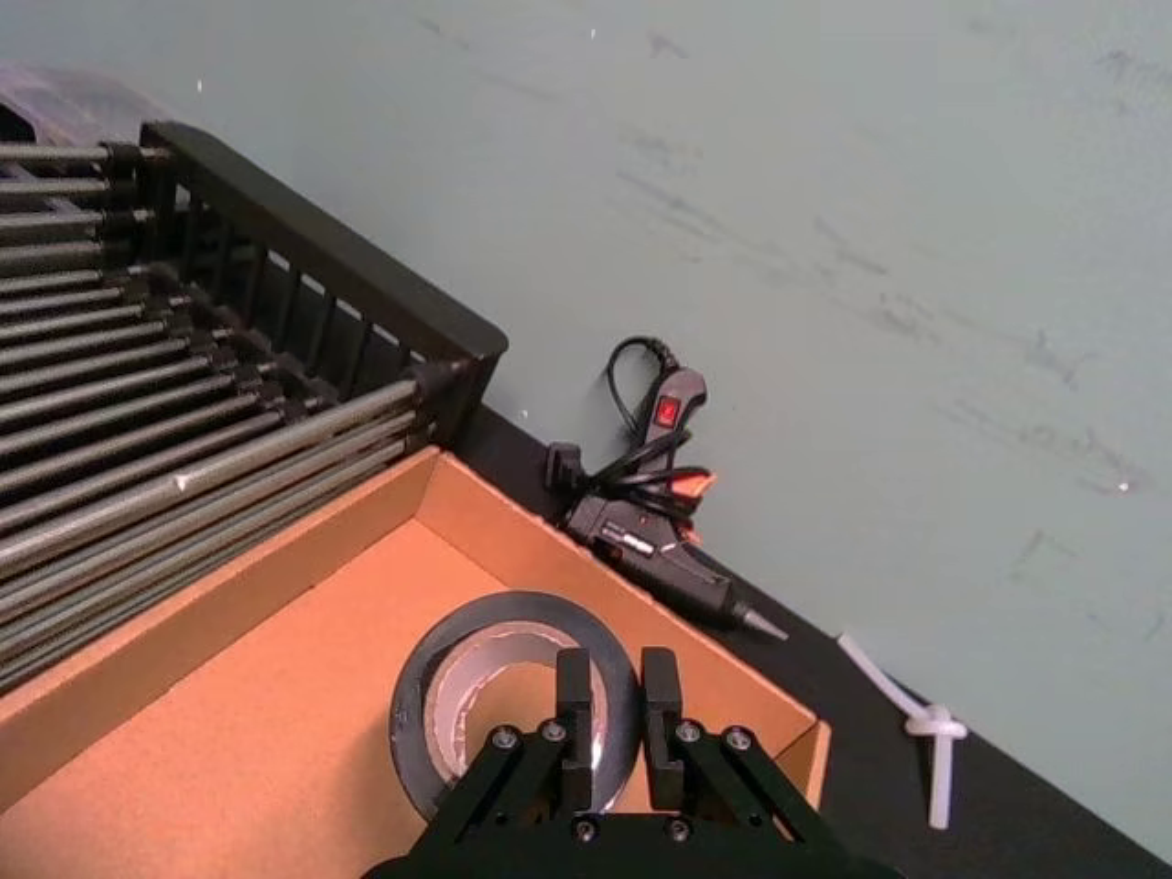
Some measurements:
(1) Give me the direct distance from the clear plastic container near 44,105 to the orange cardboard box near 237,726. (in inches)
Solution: approximately 15.4 in
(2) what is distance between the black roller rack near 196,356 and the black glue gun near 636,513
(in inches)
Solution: approximately 8.8 in
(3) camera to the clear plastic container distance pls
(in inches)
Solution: approximately 16.0 in
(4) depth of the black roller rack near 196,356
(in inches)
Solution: approximately 13.5 in
